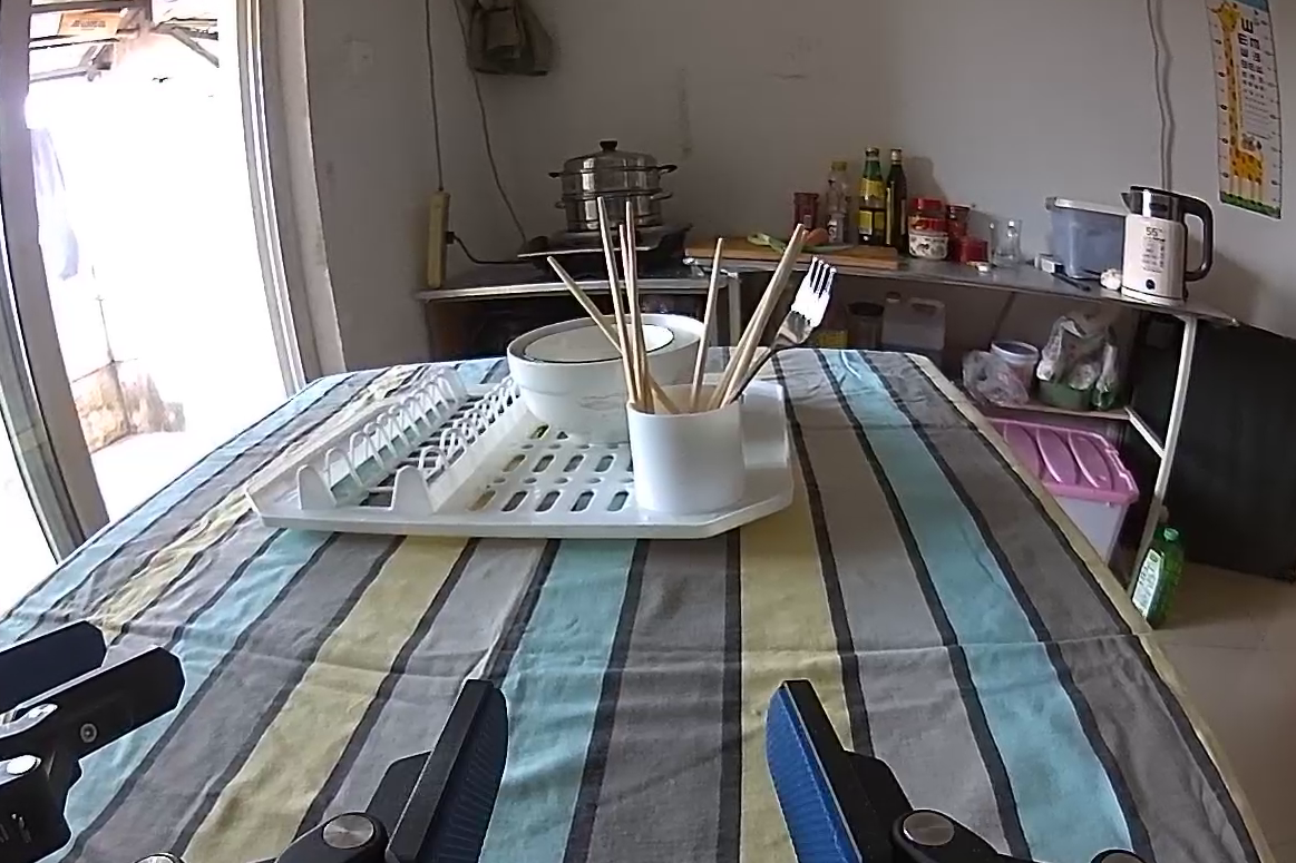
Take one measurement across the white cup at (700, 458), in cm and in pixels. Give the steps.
Real size ~ 6.4 cm
Edges: (632, 463), (743, 455)
Apparent size = sqrt((743 - 632)**2 + (463 - 455)**2) = 111 px
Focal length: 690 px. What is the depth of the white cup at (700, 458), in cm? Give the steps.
Distance from the camera = focal length * real size / apparent size = 690 * 6.4 / 111 = 39.8 cm
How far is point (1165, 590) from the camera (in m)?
1.21
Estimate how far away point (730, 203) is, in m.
1.64
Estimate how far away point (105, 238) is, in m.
2.27
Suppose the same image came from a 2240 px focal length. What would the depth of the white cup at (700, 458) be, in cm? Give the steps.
Distance from the camera = focal length * real size / apparent size = 2240 * 6.4 / 111 = 129.2 cm
